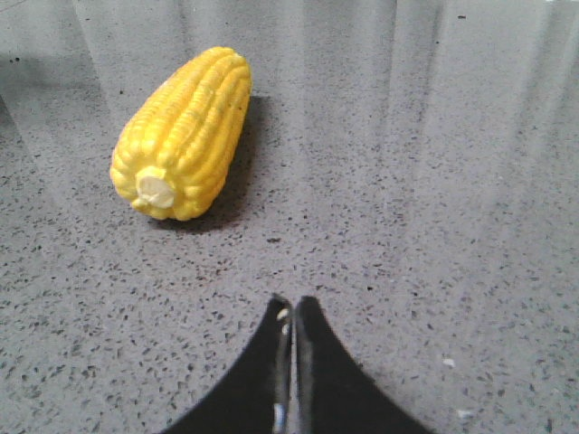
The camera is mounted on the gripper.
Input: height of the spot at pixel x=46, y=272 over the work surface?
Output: approximately 0.0 inches
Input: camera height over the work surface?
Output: approximately 5.4 inches
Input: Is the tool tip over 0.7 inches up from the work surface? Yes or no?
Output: yes
